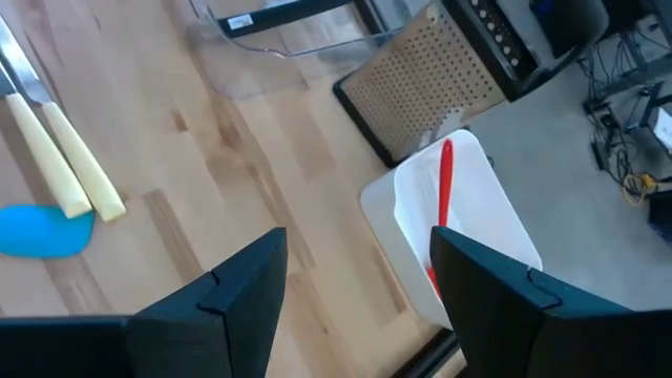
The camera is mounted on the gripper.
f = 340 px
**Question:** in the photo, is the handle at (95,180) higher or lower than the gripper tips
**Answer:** higher

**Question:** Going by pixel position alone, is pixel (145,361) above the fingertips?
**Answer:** no

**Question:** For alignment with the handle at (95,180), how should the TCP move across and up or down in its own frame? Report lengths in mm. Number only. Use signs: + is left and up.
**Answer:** (209, -37)

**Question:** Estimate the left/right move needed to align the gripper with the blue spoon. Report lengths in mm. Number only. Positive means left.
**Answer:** 236

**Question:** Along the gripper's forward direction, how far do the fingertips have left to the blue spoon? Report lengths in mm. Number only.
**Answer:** 132

